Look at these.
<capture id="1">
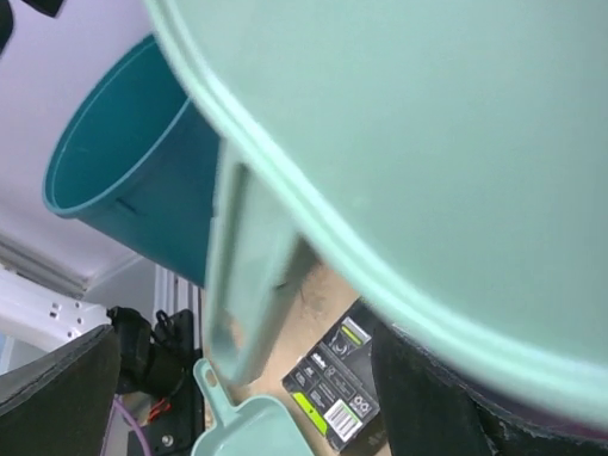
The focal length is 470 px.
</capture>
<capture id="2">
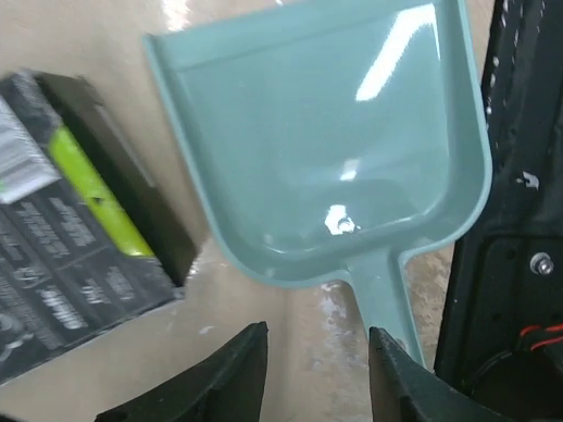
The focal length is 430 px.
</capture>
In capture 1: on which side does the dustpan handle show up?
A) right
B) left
B
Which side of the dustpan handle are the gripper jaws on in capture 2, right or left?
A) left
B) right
A
